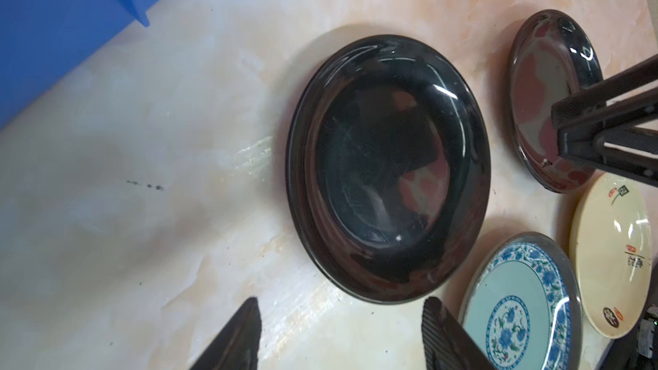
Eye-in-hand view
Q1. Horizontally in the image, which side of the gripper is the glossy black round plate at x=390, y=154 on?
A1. Right.

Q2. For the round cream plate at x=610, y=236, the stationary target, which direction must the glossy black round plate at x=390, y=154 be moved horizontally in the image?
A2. Right.

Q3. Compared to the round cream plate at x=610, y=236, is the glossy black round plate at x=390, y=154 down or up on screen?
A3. Up.

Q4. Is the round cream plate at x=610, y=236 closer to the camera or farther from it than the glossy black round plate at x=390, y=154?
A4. Farther.

